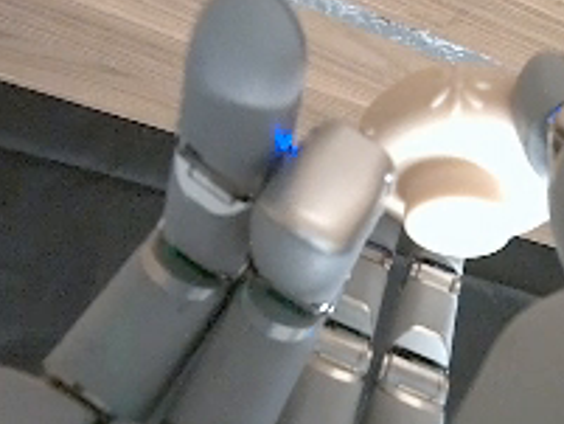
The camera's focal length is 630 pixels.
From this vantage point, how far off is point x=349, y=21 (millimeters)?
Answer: 375
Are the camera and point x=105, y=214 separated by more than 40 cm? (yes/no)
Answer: Yes.
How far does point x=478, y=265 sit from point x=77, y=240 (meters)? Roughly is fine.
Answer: 0.39
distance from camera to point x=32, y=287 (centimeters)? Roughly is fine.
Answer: 52
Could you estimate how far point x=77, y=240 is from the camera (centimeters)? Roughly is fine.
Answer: 54
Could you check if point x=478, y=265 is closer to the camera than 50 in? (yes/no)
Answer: Yes.
